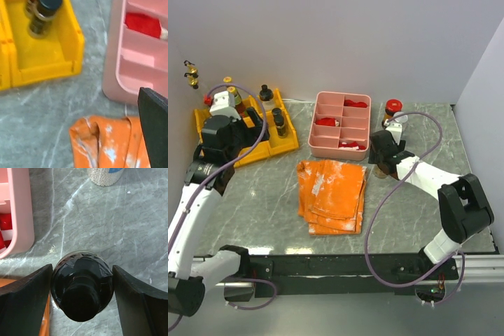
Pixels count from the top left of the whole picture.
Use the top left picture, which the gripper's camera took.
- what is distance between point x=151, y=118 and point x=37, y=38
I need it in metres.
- It comes to 0.388 metres.
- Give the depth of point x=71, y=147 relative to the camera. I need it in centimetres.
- That's 45.3 centimetres.
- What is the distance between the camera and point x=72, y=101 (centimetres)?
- Looks like 47.9 centimetres.
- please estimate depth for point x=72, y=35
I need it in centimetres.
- Maybe 44.5 centimetres.
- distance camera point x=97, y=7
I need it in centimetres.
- That's 55.9 centimetres.
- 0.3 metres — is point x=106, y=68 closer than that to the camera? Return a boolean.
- false
